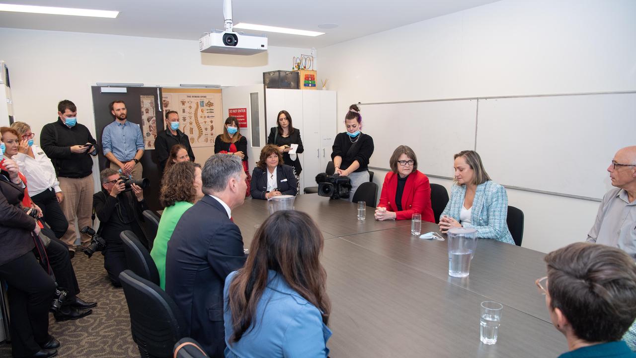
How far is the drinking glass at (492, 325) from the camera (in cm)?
150.3
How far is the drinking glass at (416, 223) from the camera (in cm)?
282.2
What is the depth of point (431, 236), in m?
2.76
